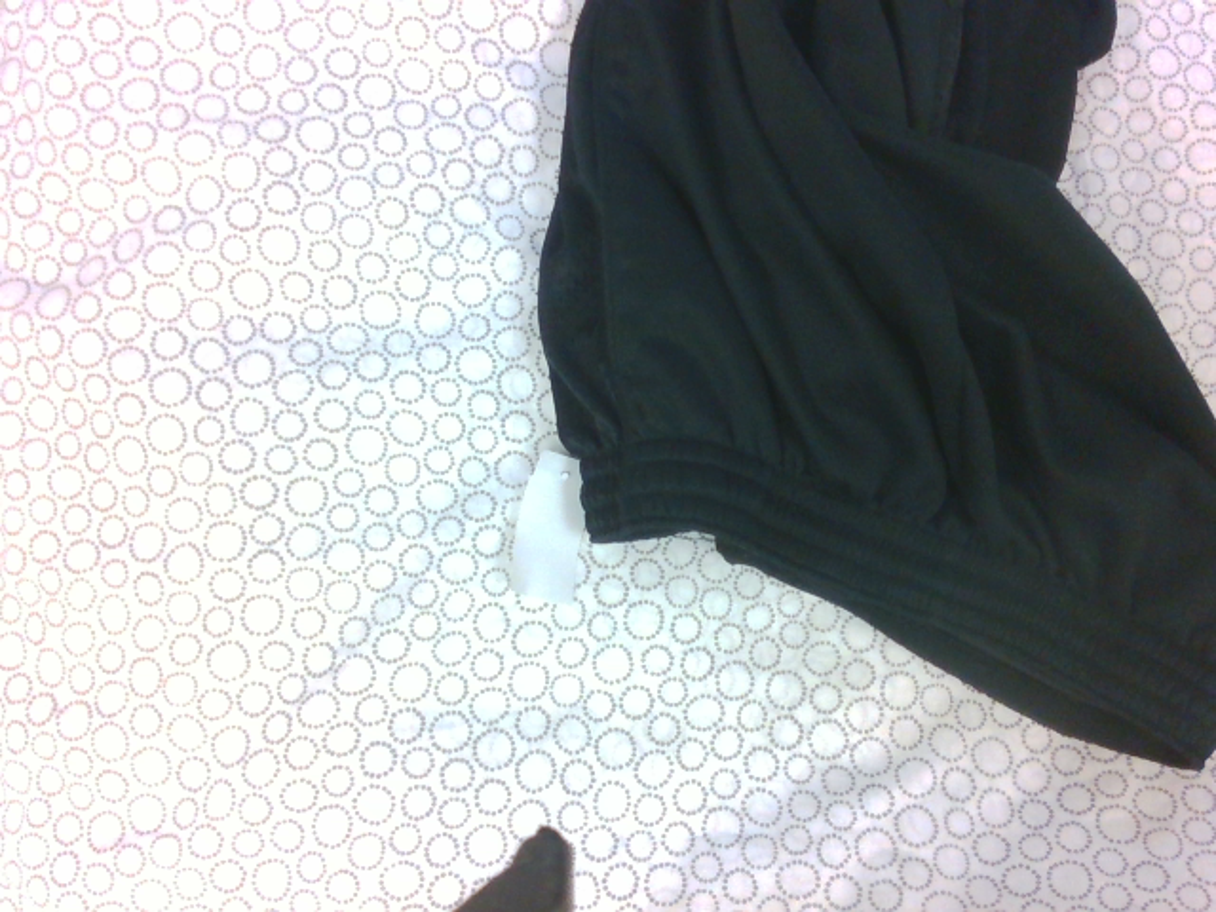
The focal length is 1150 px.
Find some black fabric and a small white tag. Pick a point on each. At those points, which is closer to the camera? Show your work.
Black fabric: at (846, 350), depth: about 42.9 cm
Small white tag: at (551, 523), depth: about 48.3 cm
Comparison: 42.9 < 48.3
Answer: black fabric
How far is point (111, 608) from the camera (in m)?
0.484
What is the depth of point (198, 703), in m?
0.483
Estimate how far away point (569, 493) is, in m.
0.482
